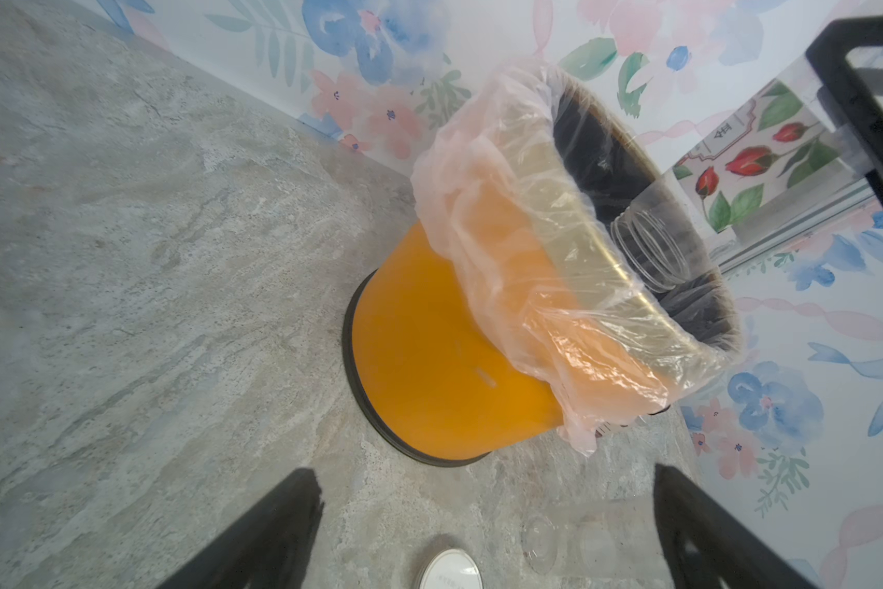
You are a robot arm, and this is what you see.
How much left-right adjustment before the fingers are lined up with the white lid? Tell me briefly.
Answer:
My estimate is 1.1 in left.
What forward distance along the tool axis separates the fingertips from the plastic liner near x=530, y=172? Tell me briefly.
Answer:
About 4.1 in.
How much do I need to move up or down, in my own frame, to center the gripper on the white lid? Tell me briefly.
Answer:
Jog 9.7 in down.
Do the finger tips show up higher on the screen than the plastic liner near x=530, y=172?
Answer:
No.
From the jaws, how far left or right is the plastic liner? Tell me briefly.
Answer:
Maybe 0.8 in right.
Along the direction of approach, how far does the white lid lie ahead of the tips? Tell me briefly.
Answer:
4.1 in along the approach axis.
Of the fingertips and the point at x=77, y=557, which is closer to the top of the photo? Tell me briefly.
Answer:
The fingertips are nearer the top of the photo than the point at x=77, y=557.
